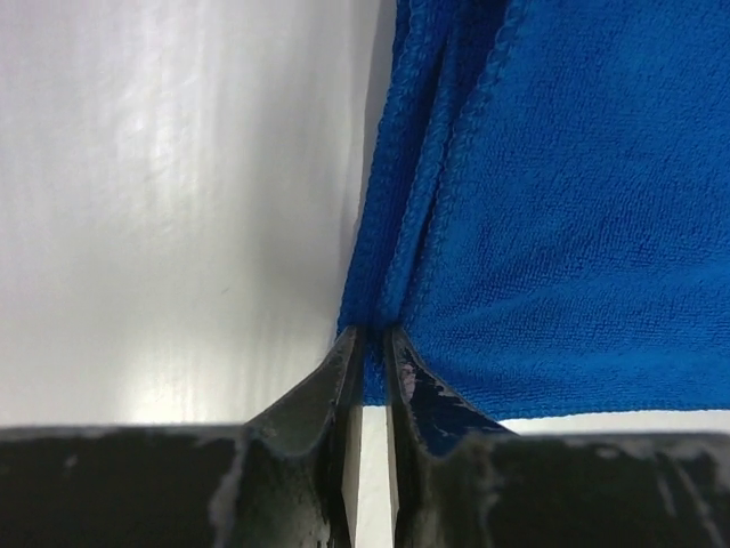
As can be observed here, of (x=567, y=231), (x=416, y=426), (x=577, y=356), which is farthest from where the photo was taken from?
(x=577, y=356)

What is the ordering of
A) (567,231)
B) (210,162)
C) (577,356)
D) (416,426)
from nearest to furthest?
(416,426) → (210,162) → (567,231) → (577,356)

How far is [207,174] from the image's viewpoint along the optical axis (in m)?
0.124

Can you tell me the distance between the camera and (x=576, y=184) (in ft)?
0.457

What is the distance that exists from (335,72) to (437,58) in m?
0.025

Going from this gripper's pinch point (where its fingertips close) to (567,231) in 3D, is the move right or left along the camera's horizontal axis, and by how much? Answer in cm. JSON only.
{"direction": "right", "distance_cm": 5.8}

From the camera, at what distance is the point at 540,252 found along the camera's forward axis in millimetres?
147

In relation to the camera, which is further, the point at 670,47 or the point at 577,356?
the point at 577,356

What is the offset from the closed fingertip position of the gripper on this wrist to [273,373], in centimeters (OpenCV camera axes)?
(-3.2, 1.3, 0.8)

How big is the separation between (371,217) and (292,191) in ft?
0.072

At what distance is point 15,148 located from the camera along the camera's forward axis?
0.114 m

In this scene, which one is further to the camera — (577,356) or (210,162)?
(577,356)

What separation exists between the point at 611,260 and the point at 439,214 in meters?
0.060

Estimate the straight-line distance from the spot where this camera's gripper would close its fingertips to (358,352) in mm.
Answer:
14

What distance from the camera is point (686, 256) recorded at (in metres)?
0.154

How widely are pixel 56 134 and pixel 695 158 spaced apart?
0.170 m

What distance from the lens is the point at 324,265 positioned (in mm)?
142

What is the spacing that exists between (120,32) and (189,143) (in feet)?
0.086

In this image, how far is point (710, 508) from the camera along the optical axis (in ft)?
0.100

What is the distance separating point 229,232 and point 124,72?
4.4 centimetres

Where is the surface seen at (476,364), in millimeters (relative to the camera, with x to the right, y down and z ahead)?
(37, 30, 164)

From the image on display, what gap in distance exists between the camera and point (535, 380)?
0.573 ft

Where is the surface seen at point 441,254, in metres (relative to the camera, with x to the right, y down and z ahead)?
(0.022, -0.006, 0.141)

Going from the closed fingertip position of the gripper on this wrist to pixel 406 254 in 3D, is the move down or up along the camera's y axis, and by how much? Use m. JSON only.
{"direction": "up", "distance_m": 0.025}

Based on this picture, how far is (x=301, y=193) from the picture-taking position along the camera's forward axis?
13.0 cm

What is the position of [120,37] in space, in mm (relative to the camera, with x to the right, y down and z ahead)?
(-53, -51, 107)
